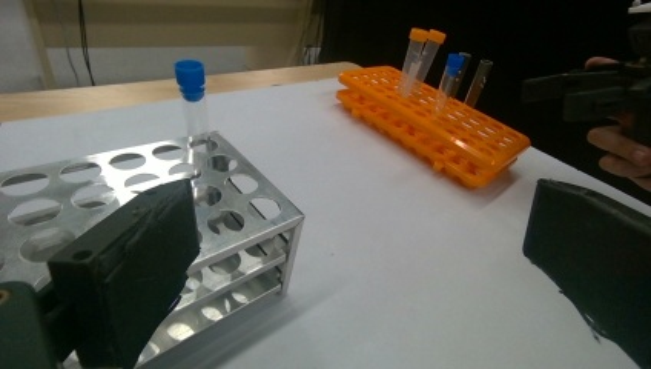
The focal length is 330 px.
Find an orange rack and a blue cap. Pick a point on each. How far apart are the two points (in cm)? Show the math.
Orange rack: pixel (469, 146), depth: about 36.9 cm
Blue cap: pixel (188, 68), depth: about 18.1 cm
Gap across the image: about 23.5 cm
Depth gap = 36.9 - 18.1 = 18.8 cm
Distance = sqrt(gap across the image^2 + depth gap^2) = sqrt(23.5^2 + 18.8^2) = 30.1 cm
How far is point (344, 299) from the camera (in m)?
0.239
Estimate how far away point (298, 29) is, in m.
1.813
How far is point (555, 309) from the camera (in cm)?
27.1
